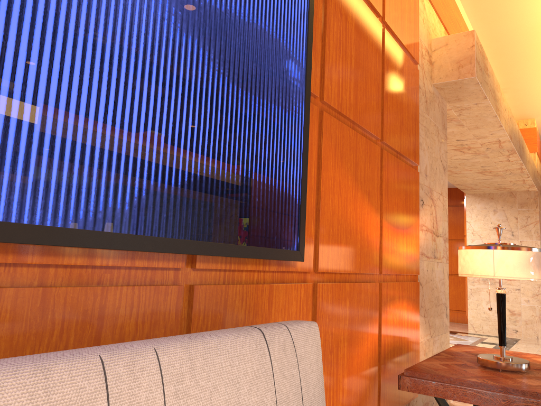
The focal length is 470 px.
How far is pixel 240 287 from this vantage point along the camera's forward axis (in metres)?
1.61

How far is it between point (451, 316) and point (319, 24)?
32.9 feet

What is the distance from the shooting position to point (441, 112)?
170 inches

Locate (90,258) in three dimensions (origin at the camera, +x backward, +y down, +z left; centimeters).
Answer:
(-113, 18, 43)

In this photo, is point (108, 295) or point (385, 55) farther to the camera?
point (385, 55)

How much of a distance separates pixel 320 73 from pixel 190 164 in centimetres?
112

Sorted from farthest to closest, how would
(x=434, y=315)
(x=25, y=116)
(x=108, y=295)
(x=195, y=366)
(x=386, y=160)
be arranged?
(x=434, y=315), (x=386, y=160), (x=108, y=295), (x=195, y=366), (x=25, y=116)

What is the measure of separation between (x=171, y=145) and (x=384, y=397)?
2117mm

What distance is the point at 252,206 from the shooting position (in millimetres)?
1607

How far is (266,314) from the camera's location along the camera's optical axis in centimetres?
173

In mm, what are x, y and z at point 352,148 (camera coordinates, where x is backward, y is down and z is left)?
(-2466, -187, -430)

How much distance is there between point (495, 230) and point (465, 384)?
7764mm

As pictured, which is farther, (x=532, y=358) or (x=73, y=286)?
(x=532, y=358)

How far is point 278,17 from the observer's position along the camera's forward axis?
1809 millimetres

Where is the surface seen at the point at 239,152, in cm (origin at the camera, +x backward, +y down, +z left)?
(-156, -11, 10)

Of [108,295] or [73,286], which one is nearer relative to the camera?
[73,286]

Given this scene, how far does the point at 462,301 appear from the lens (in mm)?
10559

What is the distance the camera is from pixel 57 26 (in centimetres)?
103

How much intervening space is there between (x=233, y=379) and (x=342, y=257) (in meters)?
1.27

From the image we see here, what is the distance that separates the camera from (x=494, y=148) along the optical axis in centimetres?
610

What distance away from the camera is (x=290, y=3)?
6.22 feet

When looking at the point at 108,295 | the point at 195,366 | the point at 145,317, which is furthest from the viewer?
the point at 145,317

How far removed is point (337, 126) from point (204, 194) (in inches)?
44.0
